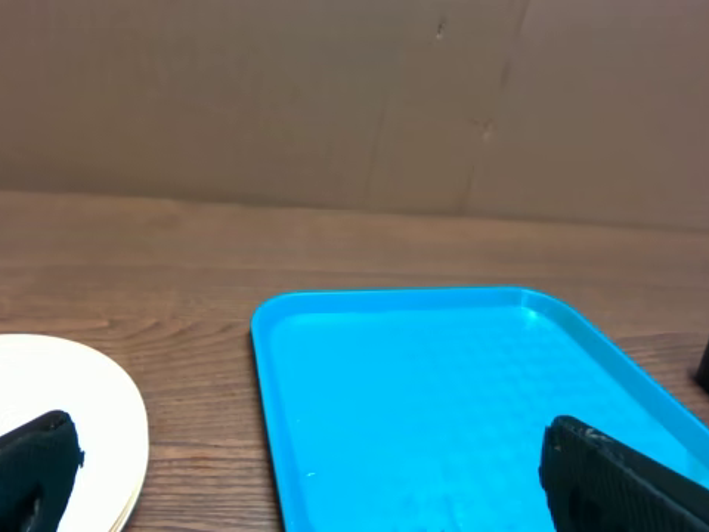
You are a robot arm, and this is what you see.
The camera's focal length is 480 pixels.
From the camera, how far is the surface at (381, 415)?

The camera is 32.8 cm from the surface at (381, 415).

Give the depth of the surface at (48, 195) relative to the camera.

It's 53.5 cm away.

The surface at (344, 405) is less than 60 cm from camera, true?

Yes.

